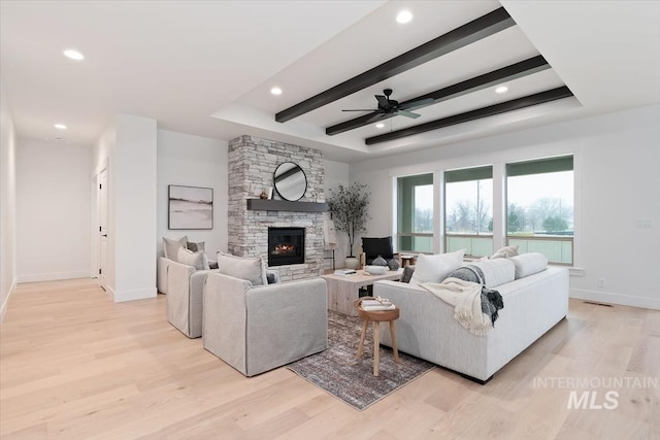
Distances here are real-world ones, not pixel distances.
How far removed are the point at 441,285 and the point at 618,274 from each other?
12.7 ft

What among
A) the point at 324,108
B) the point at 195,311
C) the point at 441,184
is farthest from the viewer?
the point at 441,184

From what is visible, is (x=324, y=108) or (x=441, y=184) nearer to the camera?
(x=324, y=108)

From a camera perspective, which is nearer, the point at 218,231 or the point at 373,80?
the point at 373,80

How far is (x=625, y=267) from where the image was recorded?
15.4ft

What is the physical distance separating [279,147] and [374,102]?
7.31ft

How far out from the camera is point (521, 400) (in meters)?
2.16

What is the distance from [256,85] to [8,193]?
3849 millimetres

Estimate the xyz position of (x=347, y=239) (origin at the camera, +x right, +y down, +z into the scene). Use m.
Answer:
(0.44, 0.51, 8.57)

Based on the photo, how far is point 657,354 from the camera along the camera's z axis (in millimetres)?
2896

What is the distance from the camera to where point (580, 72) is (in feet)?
11.4

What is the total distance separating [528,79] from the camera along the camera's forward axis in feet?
14.1

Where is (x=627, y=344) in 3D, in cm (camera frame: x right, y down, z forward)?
(284, 119, 314)

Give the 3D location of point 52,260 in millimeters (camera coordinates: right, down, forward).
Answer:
(-5444, 788, 6434)

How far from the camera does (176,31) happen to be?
111 inches

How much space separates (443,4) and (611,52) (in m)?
1.69

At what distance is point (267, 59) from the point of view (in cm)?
332

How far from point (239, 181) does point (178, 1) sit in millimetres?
3886

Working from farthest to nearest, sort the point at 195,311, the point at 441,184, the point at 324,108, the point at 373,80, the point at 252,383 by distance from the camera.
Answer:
the point at 441,184 → the point at 324,108 → the point at 373,80 → the point at 195,311 → the point at 252,383

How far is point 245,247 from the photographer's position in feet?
19.9

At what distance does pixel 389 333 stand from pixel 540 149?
4.43 meters

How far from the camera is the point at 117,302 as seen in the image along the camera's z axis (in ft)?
15.4

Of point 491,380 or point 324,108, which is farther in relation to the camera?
point 324,108
